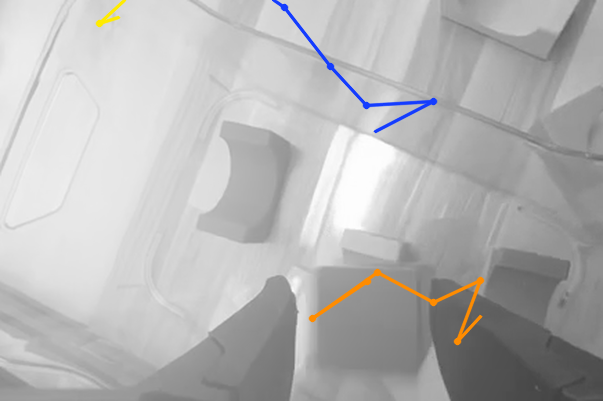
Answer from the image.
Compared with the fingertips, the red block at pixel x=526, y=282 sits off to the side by 8 centimetres to the right.
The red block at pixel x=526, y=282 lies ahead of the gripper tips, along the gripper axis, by 9 centimetres.
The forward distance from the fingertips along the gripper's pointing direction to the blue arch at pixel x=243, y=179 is 15 centimetres.
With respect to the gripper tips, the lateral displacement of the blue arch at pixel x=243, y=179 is 5 centimetres to the left.
